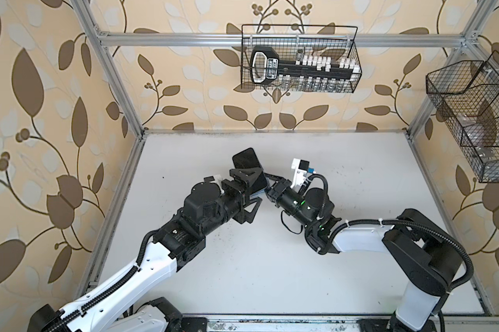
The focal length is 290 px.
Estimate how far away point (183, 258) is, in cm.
54.3
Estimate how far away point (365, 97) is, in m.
1.125
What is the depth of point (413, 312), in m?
0.600
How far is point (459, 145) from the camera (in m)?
0.763
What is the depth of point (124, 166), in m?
1.177
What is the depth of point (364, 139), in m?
1.208
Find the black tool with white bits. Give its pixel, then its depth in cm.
(308, 71), 83.9 cm
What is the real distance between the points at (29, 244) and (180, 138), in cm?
65.1
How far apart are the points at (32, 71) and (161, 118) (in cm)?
53.9
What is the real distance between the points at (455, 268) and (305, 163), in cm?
40.4
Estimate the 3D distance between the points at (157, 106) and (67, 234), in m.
0.569
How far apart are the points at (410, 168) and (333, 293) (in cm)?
58.7
